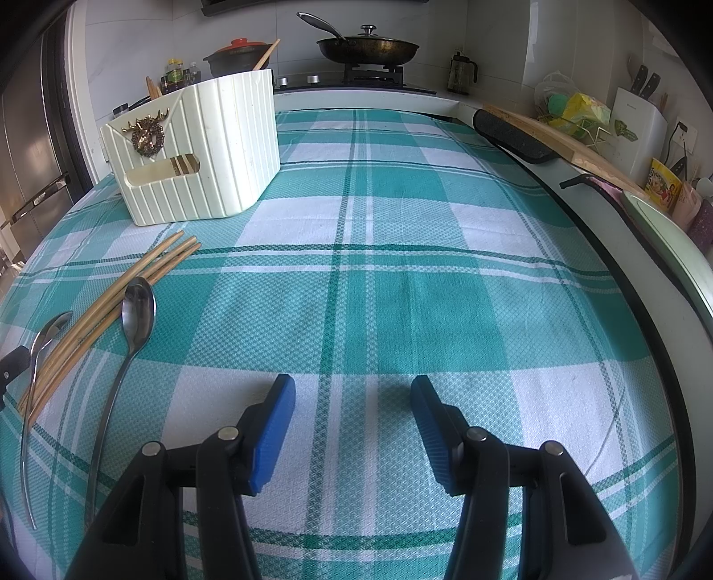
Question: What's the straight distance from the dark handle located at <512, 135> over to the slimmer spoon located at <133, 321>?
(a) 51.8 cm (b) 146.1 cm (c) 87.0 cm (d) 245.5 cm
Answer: (a)

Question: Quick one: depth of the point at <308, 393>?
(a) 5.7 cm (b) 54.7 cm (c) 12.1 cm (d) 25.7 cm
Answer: (c)

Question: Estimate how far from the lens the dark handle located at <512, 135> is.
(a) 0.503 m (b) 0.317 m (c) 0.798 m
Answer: (b)

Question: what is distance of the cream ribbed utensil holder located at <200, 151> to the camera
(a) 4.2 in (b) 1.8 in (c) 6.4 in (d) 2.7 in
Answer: (c)

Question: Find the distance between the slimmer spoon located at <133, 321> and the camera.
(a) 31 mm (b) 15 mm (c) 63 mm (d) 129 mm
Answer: (d)

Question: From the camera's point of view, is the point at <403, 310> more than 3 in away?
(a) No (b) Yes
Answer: (b)

